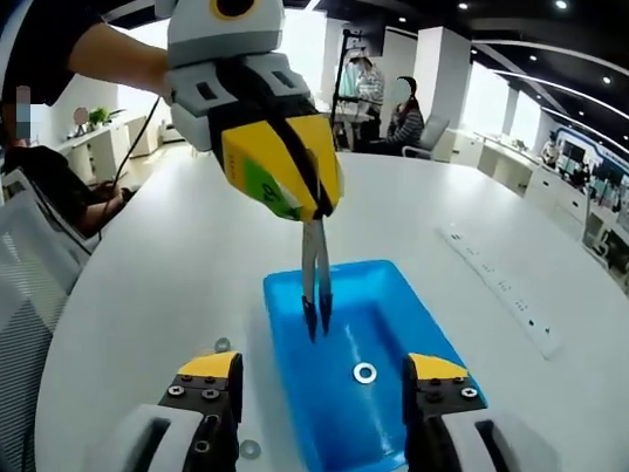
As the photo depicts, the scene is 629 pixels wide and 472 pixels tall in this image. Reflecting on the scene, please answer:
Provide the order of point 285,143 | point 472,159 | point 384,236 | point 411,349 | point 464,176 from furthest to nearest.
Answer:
point 472,159 → point 464,176 → point 384,236 → point 411,349 → point 285,143

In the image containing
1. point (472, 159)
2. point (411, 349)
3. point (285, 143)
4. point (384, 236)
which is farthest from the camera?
point (472, 159)

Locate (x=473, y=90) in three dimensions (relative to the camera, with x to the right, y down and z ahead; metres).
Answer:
(3.021, -2.862, 3.445)

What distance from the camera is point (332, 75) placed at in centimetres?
352.1

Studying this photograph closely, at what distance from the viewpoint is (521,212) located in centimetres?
54.4

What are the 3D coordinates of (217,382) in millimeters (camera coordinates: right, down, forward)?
(-37, 55, 77)

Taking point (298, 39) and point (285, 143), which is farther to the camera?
point (298, 39)

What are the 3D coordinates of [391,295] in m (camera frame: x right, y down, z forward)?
(0.072, 0.056, 0.220)

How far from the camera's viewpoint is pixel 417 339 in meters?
0.182

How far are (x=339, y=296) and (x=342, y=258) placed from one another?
3.42 inches

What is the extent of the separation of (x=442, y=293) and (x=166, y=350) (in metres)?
0.305

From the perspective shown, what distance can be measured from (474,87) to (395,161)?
471.8 cm

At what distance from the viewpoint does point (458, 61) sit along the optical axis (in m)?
2.858

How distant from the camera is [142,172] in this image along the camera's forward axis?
8.566 ft

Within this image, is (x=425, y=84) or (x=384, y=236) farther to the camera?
(x=425, y=84)

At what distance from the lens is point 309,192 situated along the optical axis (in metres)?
0.089

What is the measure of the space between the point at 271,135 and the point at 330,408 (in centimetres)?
18.3

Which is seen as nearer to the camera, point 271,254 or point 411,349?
point 411,349

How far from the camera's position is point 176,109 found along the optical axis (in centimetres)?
10.1

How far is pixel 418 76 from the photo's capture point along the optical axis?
338.3 cm

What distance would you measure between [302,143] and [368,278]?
0.165m

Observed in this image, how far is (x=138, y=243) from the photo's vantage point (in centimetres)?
30.1

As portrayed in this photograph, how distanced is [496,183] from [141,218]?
3.557ft
